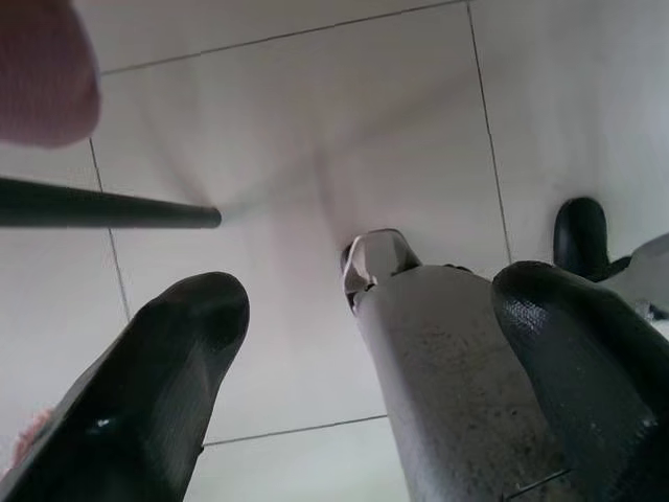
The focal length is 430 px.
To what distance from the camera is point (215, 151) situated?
60.1 cm

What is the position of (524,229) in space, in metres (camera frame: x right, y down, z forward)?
(0.267, -0.031, 0.605)

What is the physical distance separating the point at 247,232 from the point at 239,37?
270mm

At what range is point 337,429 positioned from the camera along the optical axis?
2.098 feet

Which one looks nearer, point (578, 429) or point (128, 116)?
point (578, 429)

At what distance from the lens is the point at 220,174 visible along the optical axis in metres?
0.604

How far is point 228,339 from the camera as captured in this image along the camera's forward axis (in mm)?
92

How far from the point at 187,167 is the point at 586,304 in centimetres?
60.4

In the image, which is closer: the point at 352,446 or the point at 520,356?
the point at 520,356

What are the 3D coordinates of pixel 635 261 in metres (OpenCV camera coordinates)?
(0.331, 0.012, 0.469)

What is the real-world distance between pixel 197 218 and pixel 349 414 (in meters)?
0.365

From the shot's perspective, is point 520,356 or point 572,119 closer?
point 520,356

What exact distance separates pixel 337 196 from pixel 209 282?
0.519 metres

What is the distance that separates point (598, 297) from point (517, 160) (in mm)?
577

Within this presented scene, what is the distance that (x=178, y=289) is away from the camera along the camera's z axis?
0.088 meters

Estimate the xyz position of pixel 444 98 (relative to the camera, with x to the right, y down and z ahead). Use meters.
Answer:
(0.149, -0.211, 0.586)

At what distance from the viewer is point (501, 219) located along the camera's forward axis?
60.4 centimetres

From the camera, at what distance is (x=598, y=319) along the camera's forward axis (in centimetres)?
6.9

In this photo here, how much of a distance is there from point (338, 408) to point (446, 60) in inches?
20.60

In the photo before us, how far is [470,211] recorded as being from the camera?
60.5 cm

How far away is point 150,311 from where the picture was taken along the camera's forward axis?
7.6 centimetres
